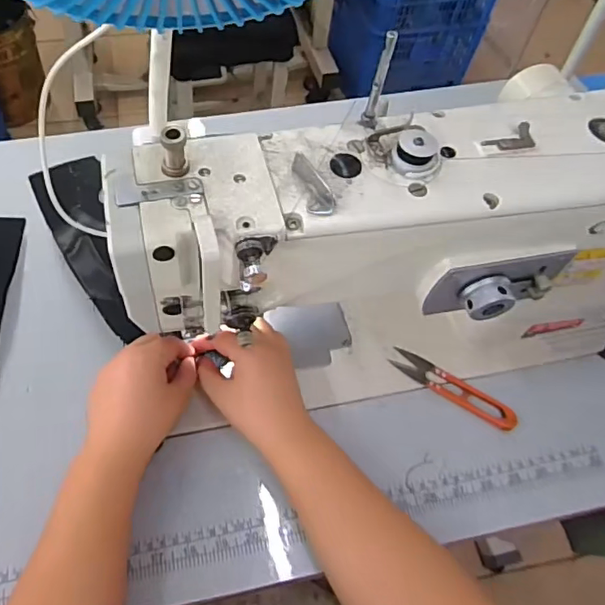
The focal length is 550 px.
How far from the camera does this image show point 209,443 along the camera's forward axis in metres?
0.486

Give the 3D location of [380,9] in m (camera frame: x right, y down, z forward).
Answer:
(0.236, -0.902, 1.628)

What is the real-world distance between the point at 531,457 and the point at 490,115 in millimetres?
306

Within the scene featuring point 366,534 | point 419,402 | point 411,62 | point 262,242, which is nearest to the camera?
point 262,242

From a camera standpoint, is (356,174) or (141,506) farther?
(141,506)

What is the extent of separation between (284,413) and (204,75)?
1.480 metres

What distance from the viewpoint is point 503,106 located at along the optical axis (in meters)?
0.412

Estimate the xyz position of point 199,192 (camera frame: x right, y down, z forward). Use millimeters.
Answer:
(-66, -71, 335)

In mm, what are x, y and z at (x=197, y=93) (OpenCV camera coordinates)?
(-345, -691, 1704)

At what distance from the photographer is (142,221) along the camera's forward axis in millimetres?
320

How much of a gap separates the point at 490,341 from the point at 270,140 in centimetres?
33.2

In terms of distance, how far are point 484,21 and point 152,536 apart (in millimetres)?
1774

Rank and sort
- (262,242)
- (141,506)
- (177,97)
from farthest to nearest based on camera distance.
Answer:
(177,97)
(141,506)
(262,242)

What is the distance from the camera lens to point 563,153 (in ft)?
1.265

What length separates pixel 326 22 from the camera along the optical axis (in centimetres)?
176.1

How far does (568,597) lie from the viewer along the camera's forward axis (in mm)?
1193

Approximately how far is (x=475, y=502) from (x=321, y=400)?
0.491 feet

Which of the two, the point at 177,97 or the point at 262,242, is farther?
the point at 177,97

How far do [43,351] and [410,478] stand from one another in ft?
1.166

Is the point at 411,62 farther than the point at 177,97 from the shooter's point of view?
Yes

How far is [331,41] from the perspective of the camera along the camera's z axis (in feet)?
5.937

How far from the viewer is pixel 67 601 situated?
36.4cm

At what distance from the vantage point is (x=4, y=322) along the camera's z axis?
1.669 ft
